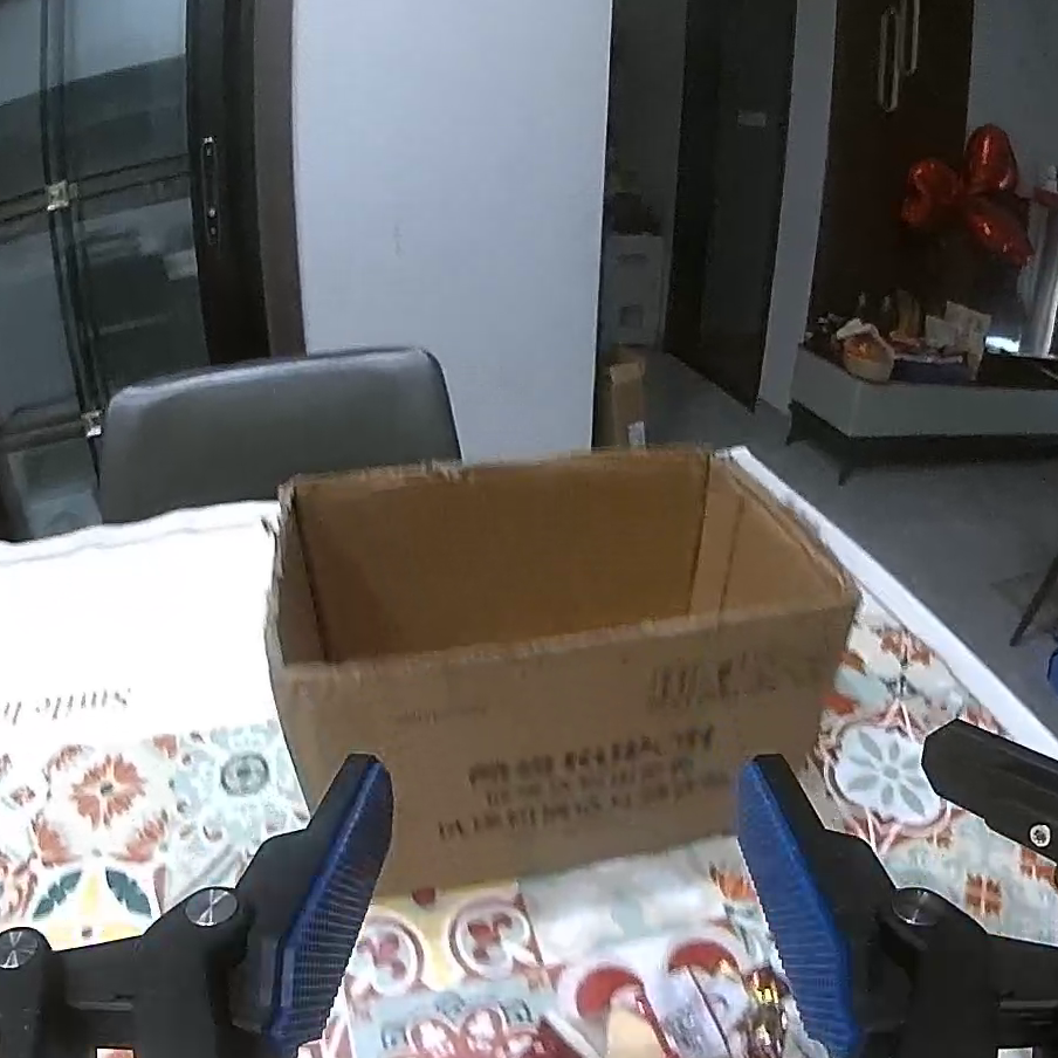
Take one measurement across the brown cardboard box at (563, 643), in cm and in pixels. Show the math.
Physical span ≈ 20.1 cm
Opposite edges: (547, 461), (584, 863)
Span in the image = √((584 − 547)² + (863 − 461)²) = 404 px
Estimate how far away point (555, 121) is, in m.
1.158
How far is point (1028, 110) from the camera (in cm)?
202.6
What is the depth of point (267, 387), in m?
0.654
